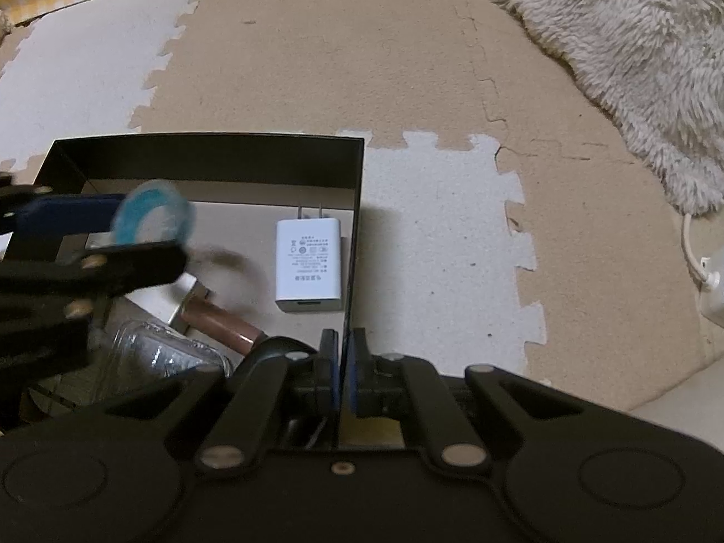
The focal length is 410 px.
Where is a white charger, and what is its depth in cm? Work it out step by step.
Position in the image: (309, 265)
Edge pixels: (308, 217), (309, 312)
Apparent size = sqrt((309 - 308)^2 + (312 - 217)^2) = 95 px
True size: about 5.1 cm
Distance = focal length * true size / apparent size = 410 * 5.1 / 95 = 22.0 cm
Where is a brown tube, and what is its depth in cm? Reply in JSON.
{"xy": [222, 323], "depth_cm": 20.7}
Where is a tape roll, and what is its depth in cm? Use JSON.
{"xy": [172, 198], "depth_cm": 16.7}
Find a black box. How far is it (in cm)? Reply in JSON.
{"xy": [205, 163], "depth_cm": 22.6}
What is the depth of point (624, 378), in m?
0.203
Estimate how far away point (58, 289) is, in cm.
9.4
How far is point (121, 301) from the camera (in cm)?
23.1
